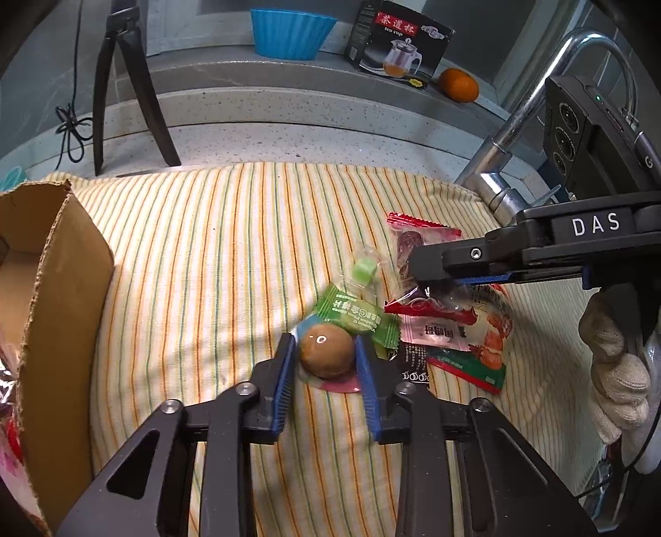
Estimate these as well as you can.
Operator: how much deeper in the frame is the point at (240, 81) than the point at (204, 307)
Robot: Approx. 105 mm.
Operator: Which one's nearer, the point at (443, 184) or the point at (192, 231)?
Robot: The point at (192, 231).
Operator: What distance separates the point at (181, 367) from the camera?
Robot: Approx. 104 mm.
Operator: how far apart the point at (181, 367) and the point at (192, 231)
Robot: Approx. 84 mm.
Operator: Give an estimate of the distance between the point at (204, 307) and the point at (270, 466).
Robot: Approx. 88 mm.
